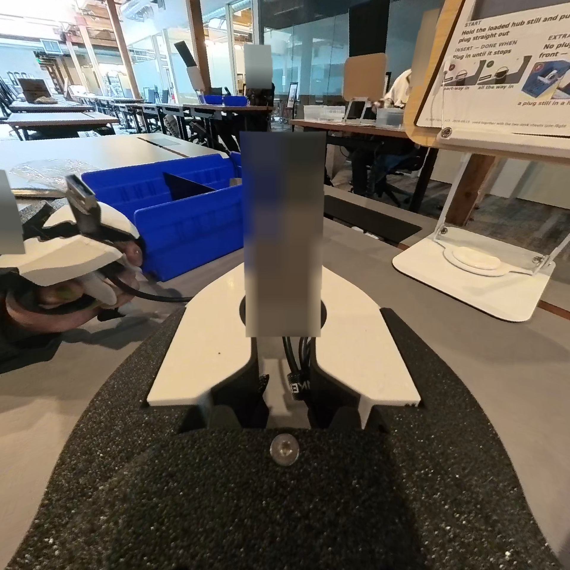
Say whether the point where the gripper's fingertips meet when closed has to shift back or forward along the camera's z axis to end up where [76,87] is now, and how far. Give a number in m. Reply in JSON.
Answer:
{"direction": "forward", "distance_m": 4.668}

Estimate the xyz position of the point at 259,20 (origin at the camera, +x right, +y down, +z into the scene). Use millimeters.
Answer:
(-475, -4949, 4477)

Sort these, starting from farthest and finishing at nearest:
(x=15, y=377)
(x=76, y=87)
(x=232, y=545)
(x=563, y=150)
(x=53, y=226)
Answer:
1. (x=76, y=87)
2. (x=563, y=150)
3. (x=15, y=377)
4. (x=53, y=226)
5. (x=232, y=545)

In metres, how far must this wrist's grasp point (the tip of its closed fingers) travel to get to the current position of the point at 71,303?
0.159

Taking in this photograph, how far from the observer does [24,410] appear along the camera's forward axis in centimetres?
18.8

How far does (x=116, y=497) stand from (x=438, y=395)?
7.3 centimetres

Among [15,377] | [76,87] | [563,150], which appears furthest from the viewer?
[76,87]

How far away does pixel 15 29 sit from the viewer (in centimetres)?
417.1

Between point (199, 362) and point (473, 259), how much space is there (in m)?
0.426

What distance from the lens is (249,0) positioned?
453.6cm

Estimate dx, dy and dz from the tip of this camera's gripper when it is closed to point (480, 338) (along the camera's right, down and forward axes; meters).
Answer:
(0.208, 0.067, 0.111)

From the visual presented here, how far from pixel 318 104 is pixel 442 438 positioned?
549.1 cm

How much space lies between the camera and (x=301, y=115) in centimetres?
474.7

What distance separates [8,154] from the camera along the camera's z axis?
93.0 centimetres

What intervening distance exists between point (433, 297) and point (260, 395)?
0.815ft

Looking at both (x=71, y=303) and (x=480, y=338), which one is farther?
(x=480, y=338)

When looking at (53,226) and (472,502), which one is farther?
(53,226)

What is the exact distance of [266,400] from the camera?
198 mm

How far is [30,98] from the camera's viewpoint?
327.6 cm

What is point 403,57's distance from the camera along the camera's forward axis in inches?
126.47

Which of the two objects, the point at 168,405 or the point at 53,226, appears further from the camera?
the point at 53,226

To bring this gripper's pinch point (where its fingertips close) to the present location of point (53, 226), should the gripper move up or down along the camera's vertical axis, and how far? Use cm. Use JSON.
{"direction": "up", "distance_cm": 3.0}

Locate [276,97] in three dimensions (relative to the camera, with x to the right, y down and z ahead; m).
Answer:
(-0.181, -3.890, 4.954)

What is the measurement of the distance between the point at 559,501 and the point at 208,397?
23.7 cm

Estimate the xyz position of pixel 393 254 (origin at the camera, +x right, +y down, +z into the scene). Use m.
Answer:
(0.176, -0.049, 0.387)

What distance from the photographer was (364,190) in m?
2.442

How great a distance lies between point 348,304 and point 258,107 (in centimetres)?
359.2
